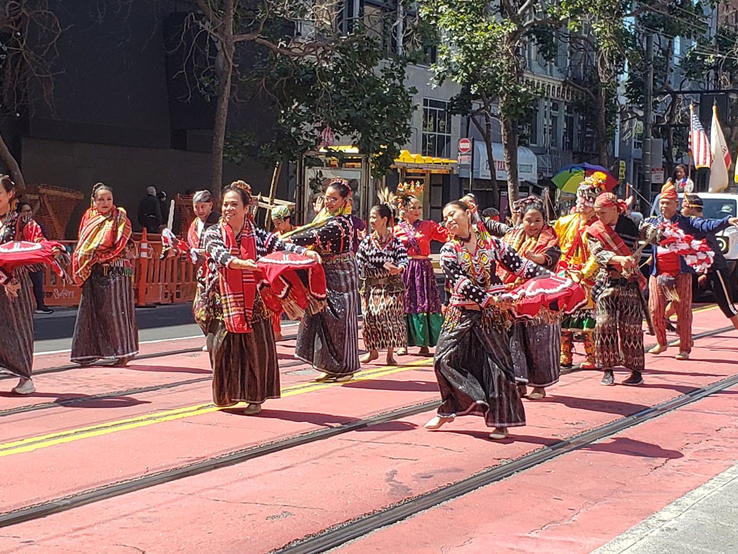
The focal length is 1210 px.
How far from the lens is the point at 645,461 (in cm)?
826

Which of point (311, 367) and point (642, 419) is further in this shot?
point (311, 367)

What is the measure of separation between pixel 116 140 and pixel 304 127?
4.17m

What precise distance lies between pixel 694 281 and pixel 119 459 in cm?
1662

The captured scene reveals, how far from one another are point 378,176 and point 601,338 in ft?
49.6

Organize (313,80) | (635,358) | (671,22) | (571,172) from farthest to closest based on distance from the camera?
(671,22) > (571,172) > (313,80) > (635,358)

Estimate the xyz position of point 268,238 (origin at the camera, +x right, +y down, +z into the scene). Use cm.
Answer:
(-76, -29, 922)

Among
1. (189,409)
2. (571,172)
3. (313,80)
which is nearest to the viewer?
(189,409)

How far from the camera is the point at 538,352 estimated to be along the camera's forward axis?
33.9 feet

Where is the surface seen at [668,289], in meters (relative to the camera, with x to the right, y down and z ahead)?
(3.35, 0.14, 13.72)

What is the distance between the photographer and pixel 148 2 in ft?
88.9

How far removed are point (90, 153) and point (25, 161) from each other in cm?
189

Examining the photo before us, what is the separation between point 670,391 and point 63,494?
652cm

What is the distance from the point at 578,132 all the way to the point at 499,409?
4578 cm

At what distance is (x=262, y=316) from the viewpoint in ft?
30.3

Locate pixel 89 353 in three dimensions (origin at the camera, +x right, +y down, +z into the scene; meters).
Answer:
(-2.71, 0.74, 11.72)

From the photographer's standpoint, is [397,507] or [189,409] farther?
[189,409]

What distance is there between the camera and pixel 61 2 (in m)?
24.7

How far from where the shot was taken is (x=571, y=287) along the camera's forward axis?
8.34 m

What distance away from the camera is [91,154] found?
26195 millimetres

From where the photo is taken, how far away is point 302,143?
26701 millimetres

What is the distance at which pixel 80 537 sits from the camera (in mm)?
5907

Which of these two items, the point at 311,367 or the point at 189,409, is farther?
the point at 311,367
